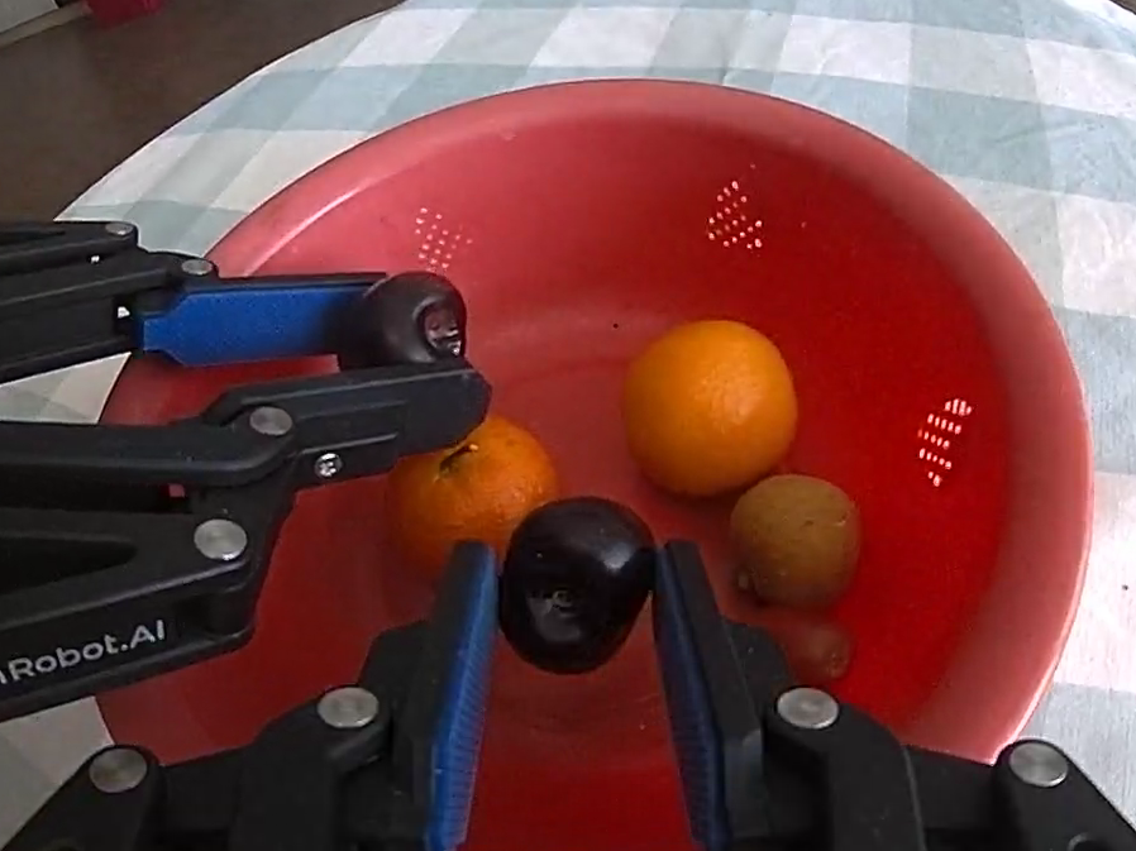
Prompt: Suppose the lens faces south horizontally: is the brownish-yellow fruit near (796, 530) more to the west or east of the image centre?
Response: West

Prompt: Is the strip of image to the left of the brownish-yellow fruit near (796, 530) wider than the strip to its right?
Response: Yes

